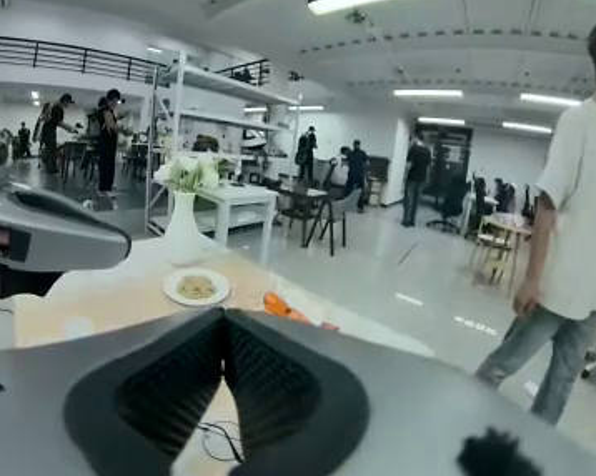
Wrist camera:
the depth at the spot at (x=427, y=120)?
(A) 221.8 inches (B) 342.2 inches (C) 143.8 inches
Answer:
(A) 221.8 inches
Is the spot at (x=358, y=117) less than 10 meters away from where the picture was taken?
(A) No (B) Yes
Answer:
(B) Yes
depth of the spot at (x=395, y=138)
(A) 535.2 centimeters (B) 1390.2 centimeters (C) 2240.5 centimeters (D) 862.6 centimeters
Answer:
(A) 535.2 centimeters
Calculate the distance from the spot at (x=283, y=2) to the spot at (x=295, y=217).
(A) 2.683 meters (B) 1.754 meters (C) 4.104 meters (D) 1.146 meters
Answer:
(A) 2.683 meters
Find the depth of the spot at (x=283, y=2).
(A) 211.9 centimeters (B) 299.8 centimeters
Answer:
(A) 211.9 centimeters
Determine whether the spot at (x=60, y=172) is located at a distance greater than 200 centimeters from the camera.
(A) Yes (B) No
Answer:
(A) Yes
